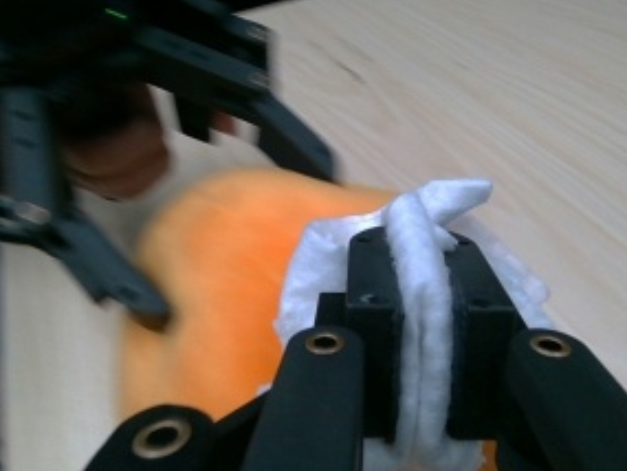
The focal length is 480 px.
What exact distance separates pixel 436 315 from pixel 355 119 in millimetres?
280

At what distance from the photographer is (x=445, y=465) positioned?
0.078 meters

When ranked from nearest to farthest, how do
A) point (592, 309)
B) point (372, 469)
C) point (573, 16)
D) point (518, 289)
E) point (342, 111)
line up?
point (372, 469) < point (518, 289) < point (592, 309) < point (342, 111) < point (573, 16)

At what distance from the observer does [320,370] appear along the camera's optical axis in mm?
63

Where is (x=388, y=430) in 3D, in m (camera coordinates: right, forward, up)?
(0.012, 0.075, -0.031)

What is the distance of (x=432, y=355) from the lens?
0.076 m

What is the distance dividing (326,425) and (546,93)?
1.165 feet

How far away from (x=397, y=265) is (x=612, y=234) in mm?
206

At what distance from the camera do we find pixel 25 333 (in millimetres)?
241

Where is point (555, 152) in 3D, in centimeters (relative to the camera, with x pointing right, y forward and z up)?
(15.3, 28.8, 5.2)

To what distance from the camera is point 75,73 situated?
17.0 centimetres

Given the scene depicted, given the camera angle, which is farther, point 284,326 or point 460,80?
point 460,80

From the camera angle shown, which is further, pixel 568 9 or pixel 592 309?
pixel 568 9

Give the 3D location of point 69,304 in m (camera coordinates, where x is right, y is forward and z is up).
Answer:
(-0.121, 0.250, -0.034)

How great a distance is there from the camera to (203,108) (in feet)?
0.633

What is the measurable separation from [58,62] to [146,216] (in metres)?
0.136

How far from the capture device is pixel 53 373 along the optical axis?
0.732 ft

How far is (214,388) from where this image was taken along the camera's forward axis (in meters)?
0.101

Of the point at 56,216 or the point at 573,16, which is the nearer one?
the point at 56,216

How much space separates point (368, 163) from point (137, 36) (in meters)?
0.165

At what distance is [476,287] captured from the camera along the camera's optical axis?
0.254 feet

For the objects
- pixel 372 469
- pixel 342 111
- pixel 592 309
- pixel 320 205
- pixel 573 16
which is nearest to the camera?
pixel 372 469

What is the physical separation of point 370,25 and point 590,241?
31.4cm
